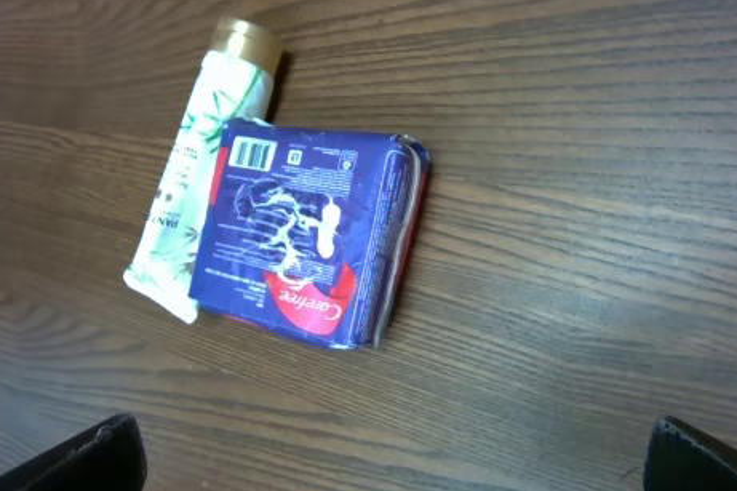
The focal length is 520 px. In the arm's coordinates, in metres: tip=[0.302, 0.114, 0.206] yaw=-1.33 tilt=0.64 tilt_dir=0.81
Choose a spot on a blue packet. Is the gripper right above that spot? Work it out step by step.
Blue packet: at (304, 231)
Where the gripper would land: (534, 350)
Offset right in the image ≈ -0.118 m
Offset up in the image ≈ 0.066 m
Image right, in the arm's axes = (cos(yaw), sin(yaw)) = (cos(-1.33), sin(-1.33)) = (0.238, -0.971)
Image up, in the arm's axes = (-sin(yaw), cos(yaw)) = (0.971, 0.238)
Move = offset right × image right + offset up × image up = -0.118 × (0.238, -0.971) + 0.066 × (0.971, 0.238) = (0.036, 0.130) m
New position = tip + move = (0.302, 0.114) + (0.036, 0.130) = (0.338, 0.244) m
Distance to move = √(0.036² + 0.130²) = 0.135 m
Lined up (within 0.02 m)? 0.135 ≥ 0.02, so no
